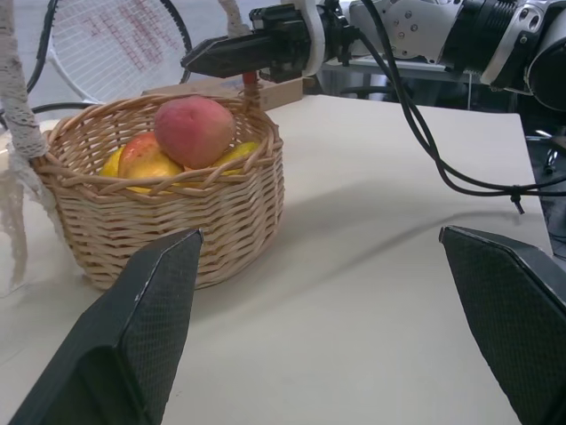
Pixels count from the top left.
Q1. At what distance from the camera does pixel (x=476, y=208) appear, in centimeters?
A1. 37.7

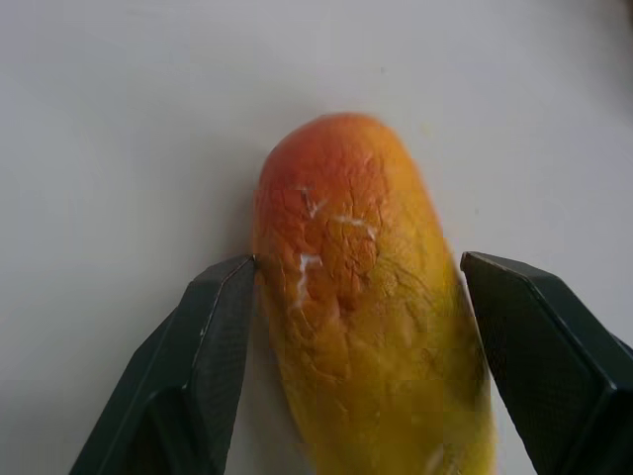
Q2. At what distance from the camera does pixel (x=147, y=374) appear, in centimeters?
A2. 6.0

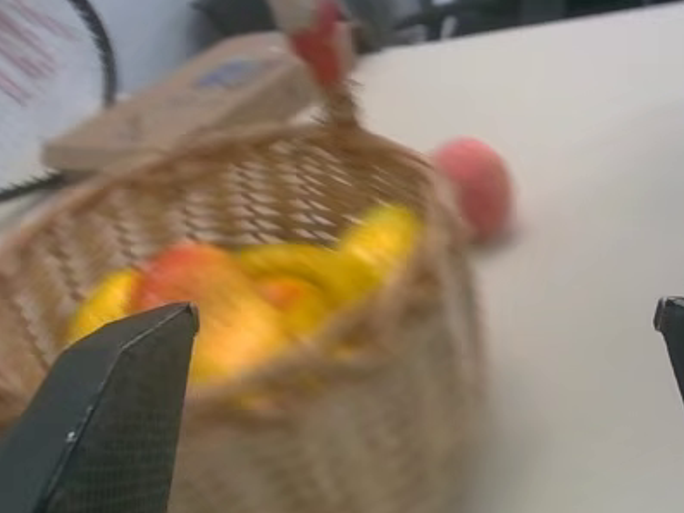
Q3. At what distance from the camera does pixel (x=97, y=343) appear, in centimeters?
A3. 8.0

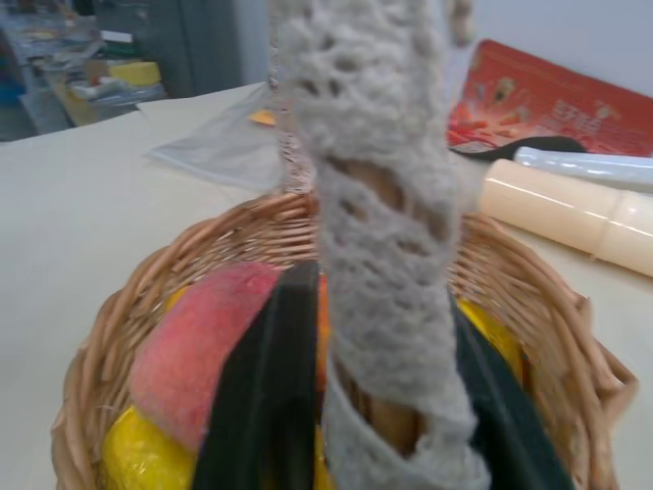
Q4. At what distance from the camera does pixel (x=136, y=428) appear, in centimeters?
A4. 14.1

